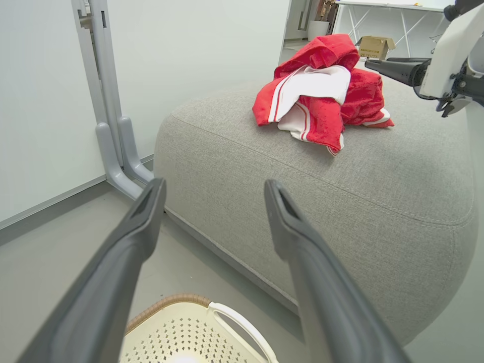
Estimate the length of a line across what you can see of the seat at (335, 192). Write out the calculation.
Real size ≈ 52.1 cm
Edge pixels: (157, 136), (476, 237)
Size in the image = √((476 - 157)² + (237 - 136)²) = 335 px
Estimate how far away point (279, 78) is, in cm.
48.5
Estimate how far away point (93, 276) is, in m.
0.062
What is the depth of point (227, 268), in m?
0.581
